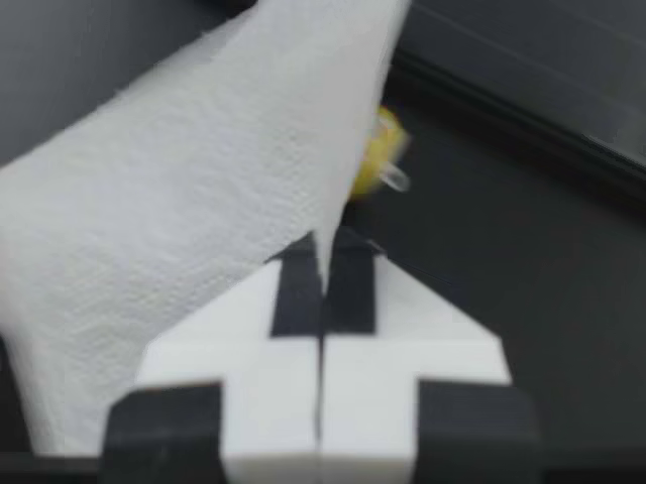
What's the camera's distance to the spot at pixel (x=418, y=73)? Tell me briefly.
I'd estimate 0.530 metres.
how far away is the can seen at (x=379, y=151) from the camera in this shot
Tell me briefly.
The depth is 0.377 metres.
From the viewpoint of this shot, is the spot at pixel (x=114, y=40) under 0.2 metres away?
no
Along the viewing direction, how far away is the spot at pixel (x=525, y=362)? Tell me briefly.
It's roughly 0.362 metres from the lens.
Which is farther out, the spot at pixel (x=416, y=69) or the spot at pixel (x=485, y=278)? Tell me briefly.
Looks like the spot at pixel (x=416, y=69).
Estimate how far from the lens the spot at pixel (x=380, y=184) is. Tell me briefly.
0.432 metres.
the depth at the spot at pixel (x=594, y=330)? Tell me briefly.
The camera is 0.397 metres from the spot at pixel (x=594, y=330).
